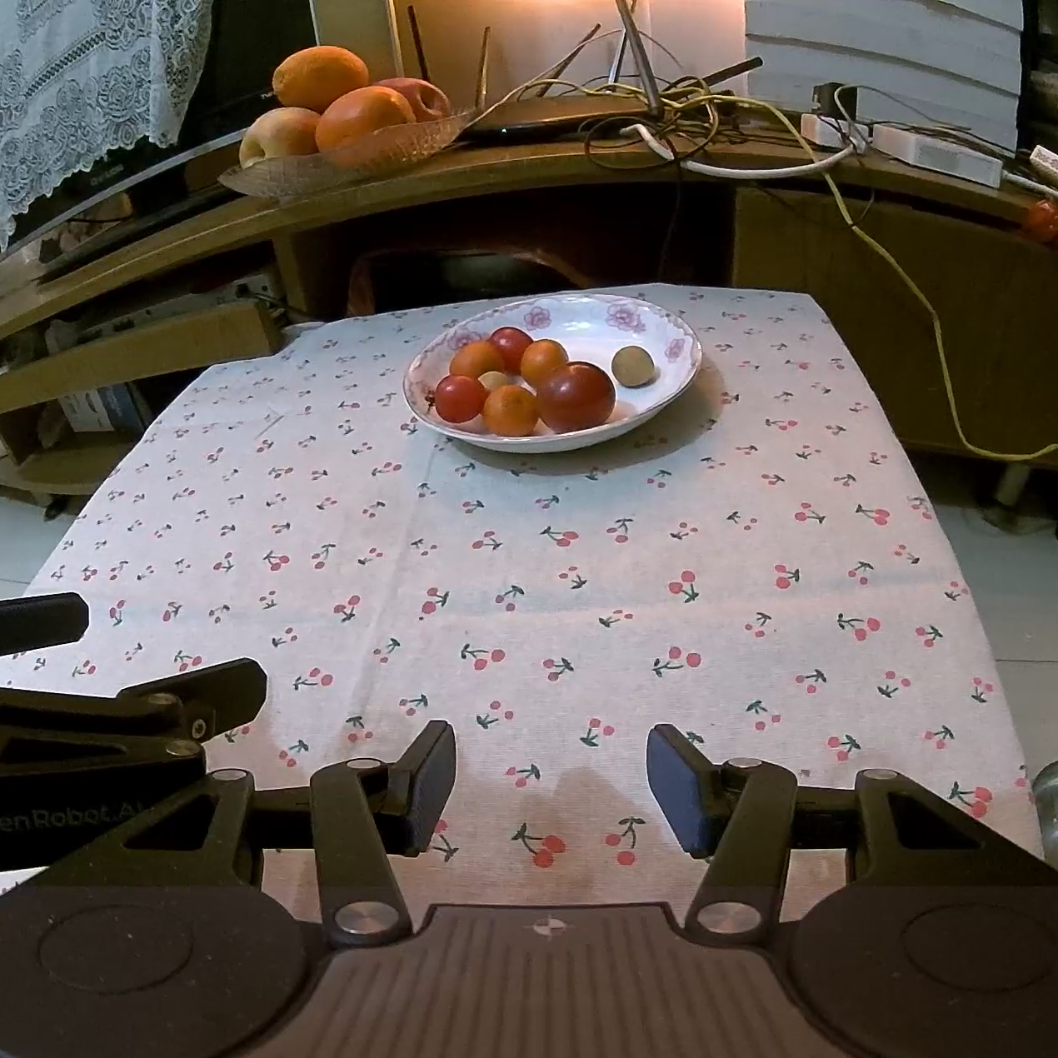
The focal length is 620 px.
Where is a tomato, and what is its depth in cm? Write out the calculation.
Pixel: (457, 400)
Edge pixels: (434, 399), (486, 399)
Size in pixels = 486 - 434 = 52 px
Actual size ~ 2.9 cm
Distance from the camera = focal length * actual size / size in pixels = 620 * 2.9 / 52 = 34.6 cm
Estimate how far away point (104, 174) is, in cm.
55.2
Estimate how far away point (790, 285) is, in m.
0.461
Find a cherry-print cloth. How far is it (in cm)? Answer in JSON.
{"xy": [745, 573], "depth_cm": 26.8}
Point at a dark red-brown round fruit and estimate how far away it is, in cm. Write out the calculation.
Pixel: (578, 396)
Edge pixels: (538, 402), (614, 389)
Size in pixels = sqrt((614 - 538)**2 + (402 - 389)**2) = 77 px
Actual size ~ 4.2 cm
Distance from the camera = focal length * actual size / size in pixels = 620 * 4.2 / 77 = 33.8 cm
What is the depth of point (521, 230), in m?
0.513
